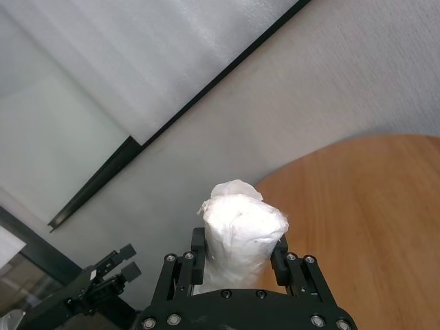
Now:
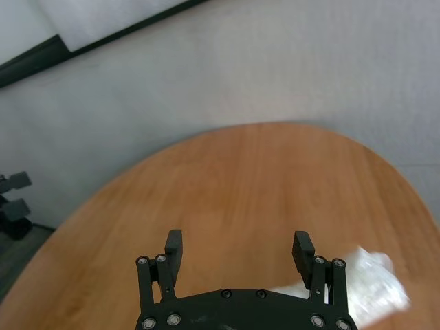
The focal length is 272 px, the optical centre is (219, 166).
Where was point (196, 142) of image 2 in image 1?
[261, 187]
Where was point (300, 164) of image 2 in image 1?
[366, 173]
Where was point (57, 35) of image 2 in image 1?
[129, 136]
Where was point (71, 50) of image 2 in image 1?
[141, 144]
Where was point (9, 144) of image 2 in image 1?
[107, 238]
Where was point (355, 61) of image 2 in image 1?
[383, 64]
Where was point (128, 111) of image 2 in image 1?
[195, 179]
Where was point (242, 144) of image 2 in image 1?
[304, 175]
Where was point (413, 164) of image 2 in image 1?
out of view
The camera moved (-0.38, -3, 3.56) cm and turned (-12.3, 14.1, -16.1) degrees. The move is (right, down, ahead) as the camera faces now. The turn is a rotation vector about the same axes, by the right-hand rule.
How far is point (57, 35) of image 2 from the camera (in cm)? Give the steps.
In image 1: (129, 136)
Lens distortion: small
Without the rotation = (129, 136) rotated by (12.3, -14.1, 16.1) degrees = (62, 28)
Disparity in y = 28 − 35 = -7 px, too small to triangulate
Depth by eye ≈ 62.4 cm
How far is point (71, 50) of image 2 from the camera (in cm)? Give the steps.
In image 1: (141, 144)
Lens distortion: small
Without the rotation = (141, 144) rotated by (12.3, -14.1, 16.1) degrees = (76, 43)
Disparity in y = 43 − 50 = -7 px, too small to triangulate
Depth by eye ≈ 61.9 cm
